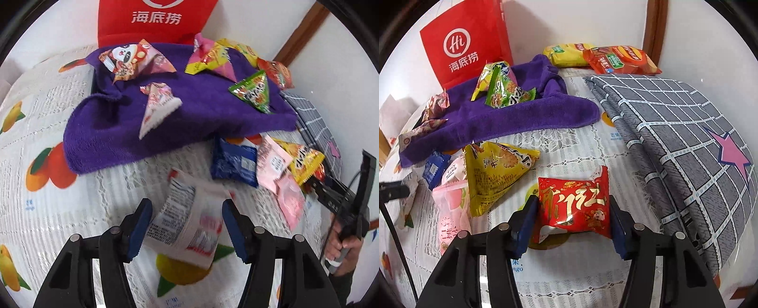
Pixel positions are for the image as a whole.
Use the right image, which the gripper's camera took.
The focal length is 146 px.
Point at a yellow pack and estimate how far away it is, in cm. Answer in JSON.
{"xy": [495, 175], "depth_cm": 10.6}
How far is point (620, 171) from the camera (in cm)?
14.1
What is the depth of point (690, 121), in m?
0.156
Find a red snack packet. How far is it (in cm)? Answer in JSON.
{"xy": [575, 206], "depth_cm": 9.1}
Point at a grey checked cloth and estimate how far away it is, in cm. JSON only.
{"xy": [687, 147], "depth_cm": 12.0}
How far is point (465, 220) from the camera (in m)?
0.095
